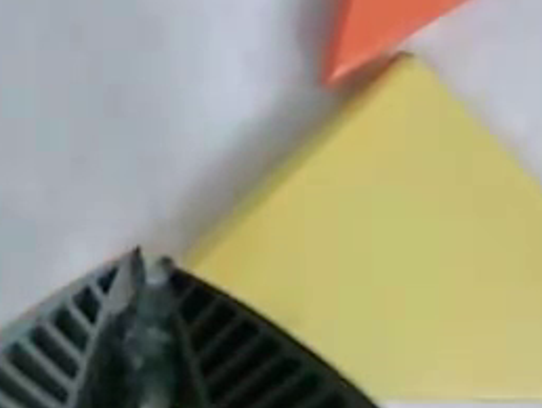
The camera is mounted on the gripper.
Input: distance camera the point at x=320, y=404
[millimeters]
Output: ~105 millimetres
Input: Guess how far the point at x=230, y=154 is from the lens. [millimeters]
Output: ~138 millimetres
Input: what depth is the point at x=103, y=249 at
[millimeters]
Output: ~139 millimetres
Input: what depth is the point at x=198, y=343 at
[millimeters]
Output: ~116 millimetres
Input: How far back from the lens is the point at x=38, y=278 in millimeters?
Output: ~139 millimetres
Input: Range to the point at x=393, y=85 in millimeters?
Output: ~127 millimetres
